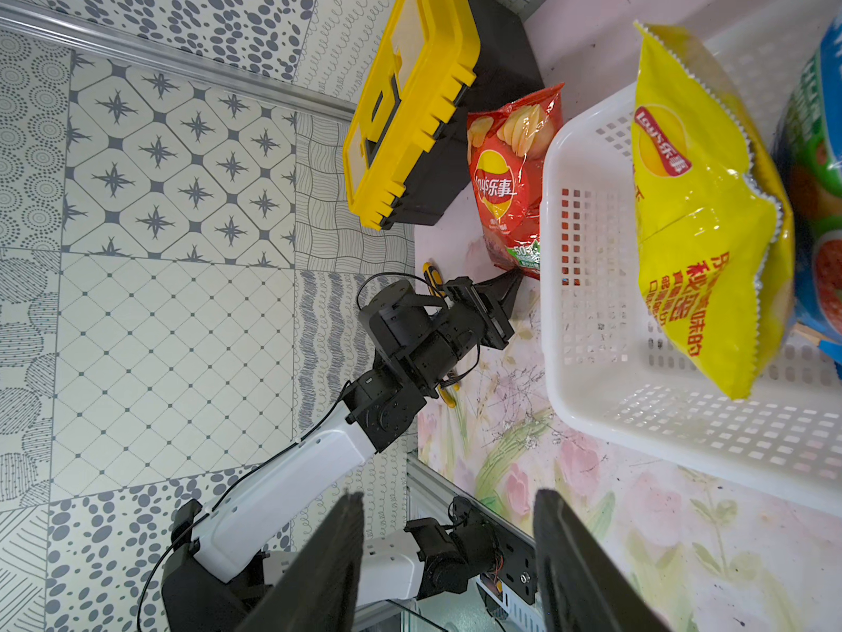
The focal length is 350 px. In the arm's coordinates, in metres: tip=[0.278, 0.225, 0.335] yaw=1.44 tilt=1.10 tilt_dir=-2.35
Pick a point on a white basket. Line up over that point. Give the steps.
White basket: at (840, 446)
Going straight down, the gripper lands at: (801, 412)
Offset right in the image: about 0.023 m
Offset up in the image: about -0.013 m
Image right, in the arm's axes = (cos(yaw), sin(yaw)) = (cos(1.44), sin(1.44)) = (0.130, 0.991)
Image up, in the arm's axes = (-sin(yaw), cos(yaw)) = (-0.991, 0.130)
Move = offset right * image right + offset up * image up = 0.023 * (0.130, 0.991) + (-0.013) * (-0.991, 0.130) = (0.016, 0.021) m
Target = tip + move = (0.278, 0.225) + (0.016, 0.021) = (0.294, 0.246) m
Length of the move = sqrt(0.016^2 + 0.021^2) = 0.026 m
Lined up already (within 0.02 m)? 0.026 >= 0.02, so no
